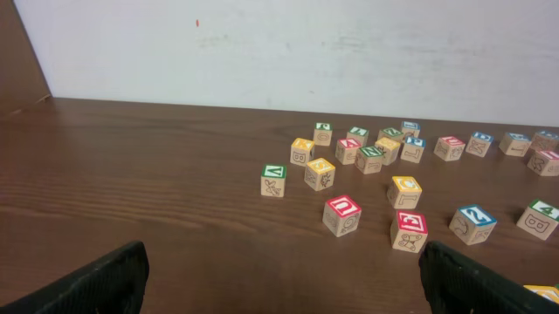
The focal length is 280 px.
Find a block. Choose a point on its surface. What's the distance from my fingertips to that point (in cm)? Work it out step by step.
Where the fingertips would meet: pixel (278, 258), depth ≈ 9.5 cm
Block: pixel (342, 209), depth ≈ 31.5 cm
Ahead = object depth - fingertip depth = 31.5 - 9.5 = 22.0 cm
Right of the fingertips ≈ 6.9 cm
Down from the fingertips ≈ 2.4 cm
Straight-line distance = √(ahead² + right² + down²) = √(22.0² + 6.9² + 2.4²) = 23.2 cm
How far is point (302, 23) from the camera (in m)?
0.527
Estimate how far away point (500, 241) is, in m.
0.324
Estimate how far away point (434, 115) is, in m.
0.611
